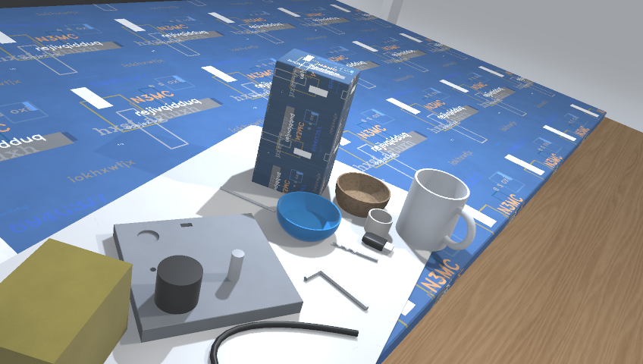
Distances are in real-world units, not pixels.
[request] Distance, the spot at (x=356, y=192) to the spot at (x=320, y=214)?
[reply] Approximately 9.6 centimetres.
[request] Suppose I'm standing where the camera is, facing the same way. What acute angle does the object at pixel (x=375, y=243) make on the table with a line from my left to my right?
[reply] Approximately 25 deg.
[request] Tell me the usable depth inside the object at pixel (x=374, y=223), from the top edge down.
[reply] Approximately 1.9 centimetres.
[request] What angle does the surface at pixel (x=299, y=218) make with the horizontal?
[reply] Approximately 0 deg.
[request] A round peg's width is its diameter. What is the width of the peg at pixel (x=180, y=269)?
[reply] Approximately 4.1 centimetres.
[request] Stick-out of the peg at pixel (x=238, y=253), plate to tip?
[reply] Approximately 3.2 centimetres.
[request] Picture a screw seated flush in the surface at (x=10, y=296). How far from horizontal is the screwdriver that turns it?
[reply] Approximately 90 deg.
